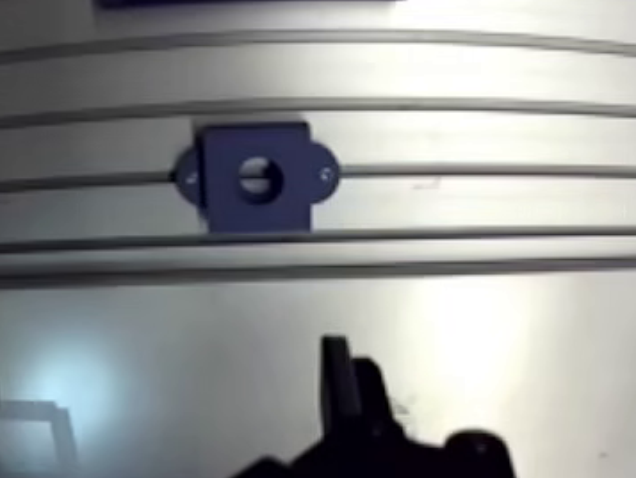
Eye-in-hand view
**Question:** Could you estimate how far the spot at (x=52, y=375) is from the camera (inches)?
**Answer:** 20.7

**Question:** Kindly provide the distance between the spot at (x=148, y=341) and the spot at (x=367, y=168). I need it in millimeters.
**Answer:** 217

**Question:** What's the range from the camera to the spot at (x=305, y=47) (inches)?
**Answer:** 18.8

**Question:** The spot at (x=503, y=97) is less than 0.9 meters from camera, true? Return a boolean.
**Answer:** true

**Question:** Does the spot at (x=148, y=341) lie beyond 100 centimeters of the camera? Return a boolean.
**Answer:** false

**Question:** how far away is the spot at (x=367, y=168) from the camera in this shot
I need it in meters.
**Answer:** 0.512

